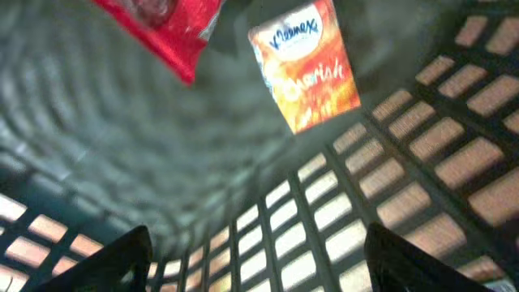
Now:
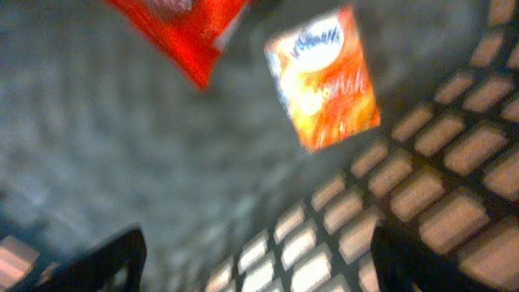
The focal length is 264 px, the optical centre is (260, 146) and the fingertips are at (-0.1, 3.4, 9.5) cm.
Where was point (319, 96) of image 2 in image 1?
[300, 82]
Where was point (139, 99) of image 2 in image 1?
[135, 88]
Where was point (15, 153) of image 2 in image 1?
[36, 139]
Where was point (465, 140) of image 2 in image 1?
[432, 126]
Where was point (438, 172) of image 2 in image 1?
[402, 155]
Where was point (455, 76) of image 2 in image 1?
[438, 57]
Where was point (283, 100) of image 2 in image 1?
[268, 85]
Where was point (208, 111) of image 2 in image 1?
[198, 97]
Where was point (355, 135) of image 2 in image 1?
[336, 116]
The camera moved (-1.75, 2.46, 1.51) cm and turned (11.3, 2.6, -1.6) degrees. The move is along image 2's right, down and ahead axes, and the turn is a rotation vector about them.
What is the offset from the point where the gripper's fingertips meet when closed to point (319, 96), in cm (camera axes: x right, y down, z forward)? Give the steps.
In image 1: (300, 82)
Lens distortion: small
Corrected for the turn = (300, 82) rotated by (-11.3, -2.6, 1.6) degrees = (288, 136)
Shift in y = 136 - 96 = 40 px
Pixels from centre = 136 - 146 = -10 px
Depth = (focal length · move down - pixels from centre · move ahead) / shift = (264 · 2.46 - (-10) · 1.51) / 40 = (649.44 - (-15.1)) / 40 = 664.54 / 40 = 16.6 cm
Right of the camera = (x - centre x) · depth / focal length = (319 - 260) · 16.6 / 264 = 3.7 cm
Down from the camera = (y - centre y) · depth / focal length = (96 - 146) · 16.6 / 264 = -3.1 cm
From the fingertips = (right, down, depth) - fingertips = (3.7, -3.1, 16.6) - (-0.1, 3.4, 9.5) = (3.8, -6.5, 7.1) cm
Is that point where the fingertips would close? no
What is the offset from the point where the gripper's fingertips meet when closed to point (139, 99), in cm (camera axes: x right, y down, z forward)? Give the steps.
In image 1: (135, 88)
Lens distortion: small
Corrected for the turn = (135, 88) rotated by (-11.3, -2.6, 1.6) degrees = (124, 137)
Shift in y = 137 - 99 = 38 px
Pixels from centre = 137 - 146 = -9 px
Depth = (focal length · move down - pixels from centre · move ahead) / shift = (264 · 2.46 - (-9) · 1.51) / 38 = (649.44 - (-13.59)) / 38 = 663.03 / 38 = 17.4 cm
Right of the camera = (x - centre x) · depth / focal length = (139 - 260) · 17.4 / 264 = -8.0 cm
Down from the camera = (y - centre y) · depth / focal length = (99 - 146) · 17.4 / 264 = -3.1 cm
From the fingertips = (right, down, depth) - fingertips = (-8.0, -3.1, 17.4) - (-0.1, 3.4, 9.5) = (-7.9, -6.5, 7.9) cm
Is that point where the fingertips would close? no
